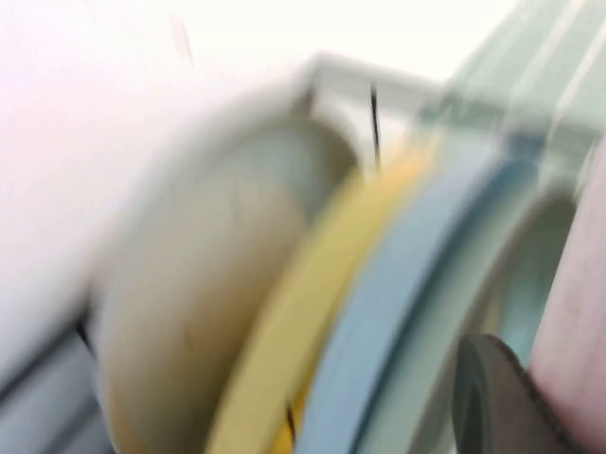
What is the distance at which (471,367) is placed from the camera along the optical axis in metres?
0.104

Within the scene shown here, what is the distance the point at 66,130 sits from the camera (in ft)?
0.923

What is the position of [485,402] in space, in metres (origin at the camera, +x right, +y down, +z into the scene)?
(0.027, 0.026, 0.089)

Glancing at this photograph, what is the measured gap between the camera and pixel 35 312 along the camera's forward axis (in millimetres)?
298

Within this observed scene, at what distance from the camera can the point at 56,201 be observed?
0.947 feet

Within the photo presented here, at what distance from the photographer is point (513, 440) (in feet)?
0.252

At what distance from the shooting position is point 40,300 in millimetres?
298

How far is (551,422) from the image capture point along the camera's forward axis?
82 millimetres

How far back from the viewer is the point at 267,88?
1.248ft

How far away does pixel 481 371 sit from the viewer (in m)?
0.097
